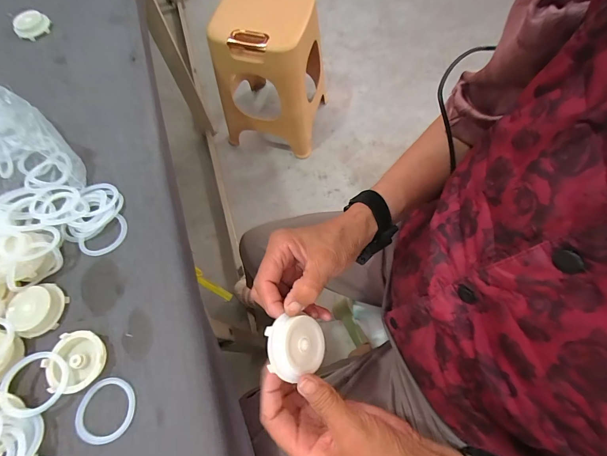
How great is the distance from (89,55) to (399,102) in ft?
4.046

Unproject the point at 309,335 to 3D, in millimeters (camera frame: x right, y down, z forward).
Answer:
(5, 95, 282)

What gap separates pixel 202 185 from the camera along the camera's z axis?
125.4 cm

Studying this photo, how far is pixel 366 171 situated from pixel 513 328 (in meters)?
1.133

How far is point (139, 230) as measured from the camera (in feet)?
1.313

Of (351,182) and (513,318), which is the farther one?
(351,182)

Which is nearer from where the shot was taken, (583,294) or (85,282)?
(583,294)

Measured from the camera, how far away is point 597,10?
174 mm

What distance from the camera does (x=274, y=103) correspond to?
4.813 feet

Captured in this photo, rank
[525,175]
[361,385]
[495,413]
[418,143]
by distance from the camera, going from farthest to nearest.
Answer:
1. [361,385]
2. [418,143]
3. [495,413]
4. [525,175]

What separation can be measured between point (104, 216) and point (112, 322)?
0.135m

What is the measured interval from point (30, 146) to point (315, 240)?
419 mm

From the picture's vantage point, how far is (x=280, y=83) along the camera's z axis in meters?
1.031

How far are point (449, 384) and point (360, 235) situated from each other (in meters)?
0.186

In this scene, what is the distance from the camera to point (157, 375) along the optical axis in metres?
0.334

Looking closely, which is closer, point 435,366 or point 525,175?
point 525,175

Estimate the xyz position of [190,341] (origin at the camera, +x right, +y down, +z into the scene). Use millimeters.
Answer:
(-124, 124, 352)

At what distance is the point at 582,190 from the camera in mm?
176

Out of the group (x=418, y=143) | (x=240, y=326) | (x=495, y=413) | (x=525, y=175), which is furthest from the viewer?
(x=240, y=326)

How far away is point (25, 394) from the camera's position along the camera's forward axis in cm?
33.9

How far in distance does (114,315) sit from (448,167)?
0.424 meters

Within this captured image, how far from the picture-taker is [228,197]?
1.221m

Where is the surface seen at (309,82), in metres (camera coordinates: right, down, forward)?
(0.027, -0.648, 1.368)
